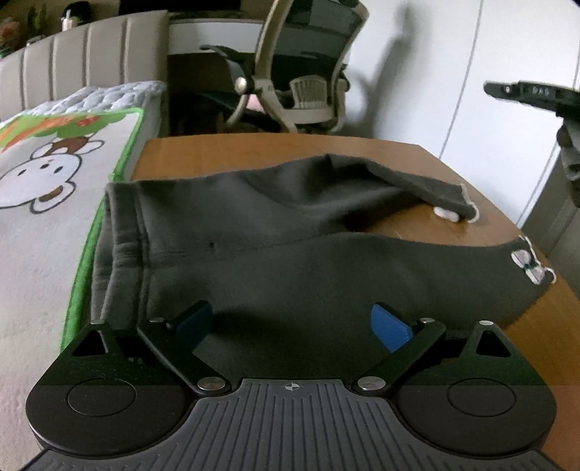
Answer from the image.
For this image, is the camera closer to the spot at pixel (x=153, y=161) or not, when compared with the spot at pixel (x=482, y=307)? no
Which has the larger distance to the camera, the spot at pixel (x=81, y=234) or the spot at pixel (x=343, y=142)? Checking the spot at pixel (x=81, y=234) against the spot at pixel (x=343, y=142), the farther from the camera turns out to be the spot at pixel (x=343, y=142).
How far from the spot at pixel (x=79, y=219) is the spot at pixel (x=81, y=234)? The estimated distance from the spot at pixel (x=79, y=219) to the spot at pixel (x=81, y=234) is 1 inch.
I need the actual distance from the spot at pixel (x=343, y=142) to the spot at pixel (x=153, y=161), not the on-screen one. The estimated distance from the spot at pixel (x=153, y=161) to the spot at pixel (x=343, y=142) is 12 inches.
